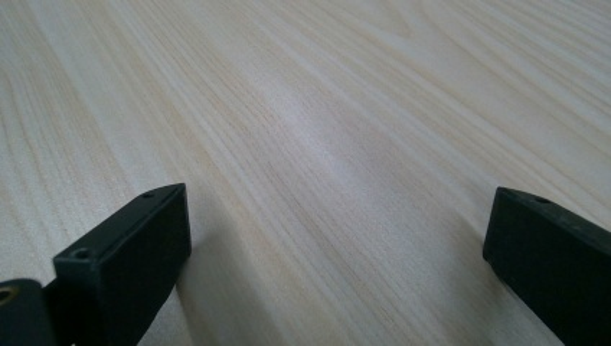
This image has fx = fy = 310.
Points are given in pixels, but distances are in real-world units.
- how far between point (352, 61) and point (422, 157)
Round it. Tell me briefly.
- Roughly 5 centimeters in a straight line.
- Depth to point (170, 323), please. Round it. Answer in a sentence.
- It's roughly 9 centimeters from the lens.
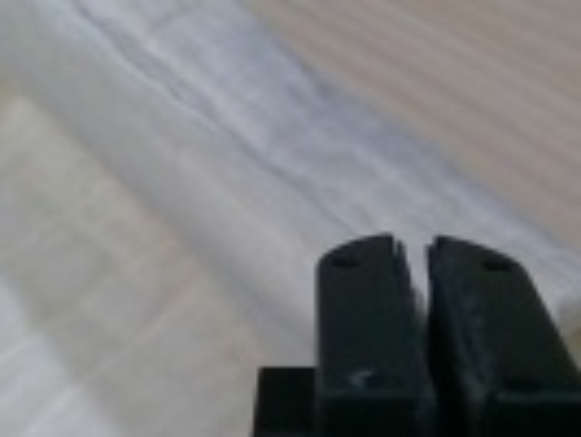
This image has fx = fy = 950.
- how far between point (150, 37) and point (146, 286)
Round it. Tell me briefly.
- Roughly 5 centimeters in a straight line.
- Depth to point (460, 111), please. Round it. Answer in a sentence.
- It's roughly 22 centimeters from the lens.
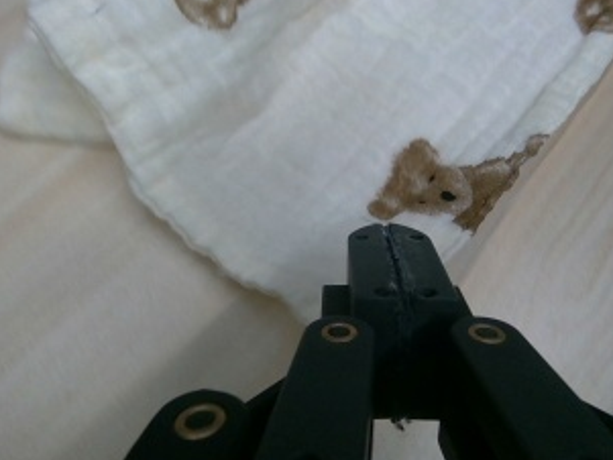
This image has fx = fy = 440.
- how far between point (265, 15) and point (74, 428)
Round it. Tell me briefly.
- Roughly 16 centimeters in a straight line.
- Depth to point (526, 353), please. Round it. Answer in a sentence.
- It's roughly 6 centimeters from the lens.
